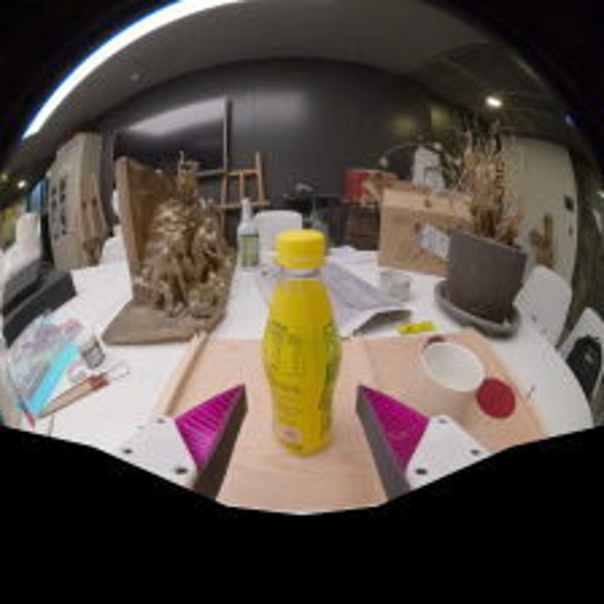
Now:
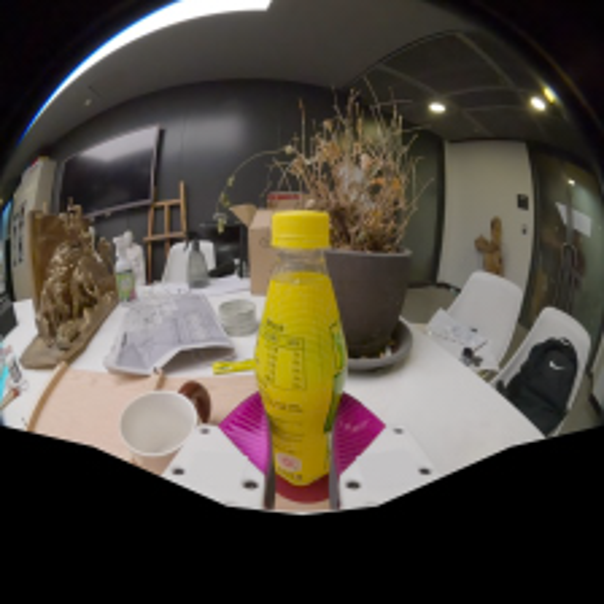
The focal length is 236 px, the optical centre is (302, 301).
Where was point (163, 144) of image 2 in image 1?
[232, 116]
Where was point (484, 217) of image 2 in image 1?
[537, 211]
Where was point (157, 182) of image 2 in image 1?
[229, 152]
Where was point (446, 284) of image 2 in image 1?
hidden
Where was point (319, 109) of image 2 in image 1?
[388, 91]
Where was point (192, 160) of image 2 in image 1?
[266, 132]
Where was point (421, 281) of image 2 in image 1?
hidden
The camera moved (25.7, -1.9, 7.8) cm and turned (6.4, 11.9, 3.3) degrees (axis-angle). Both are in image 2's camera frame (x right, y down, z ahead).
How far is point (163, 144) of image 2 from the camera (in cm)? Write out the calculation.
Match in image 1: (232, 116)
Lens distortion: too large to triangulate
Depth ≈ 167.3 cm
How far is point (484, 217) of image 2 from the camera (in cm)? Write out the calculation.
Match in image 1: (537, 211)
Lens distortion: too large to triangulate
Depth ≈ 255.1 cm
